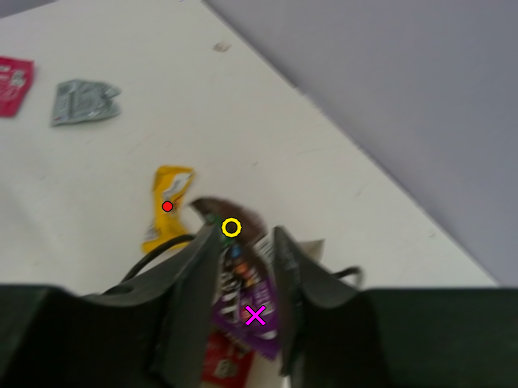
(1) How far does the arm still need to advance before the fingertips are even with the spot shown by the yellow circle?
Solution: It's 4.7 centimetres.
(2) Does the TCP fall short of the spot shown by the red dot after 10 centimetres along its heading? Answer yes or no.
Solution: Yes.
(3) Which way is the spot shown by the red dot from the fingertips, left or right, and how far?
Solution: Looks like 11.6 centimetres left.
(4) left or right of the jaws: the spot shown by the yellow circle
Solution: Left, no doubt.
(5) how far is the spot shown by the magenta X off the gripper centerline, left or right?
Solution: That's 0.4 centimetres right.
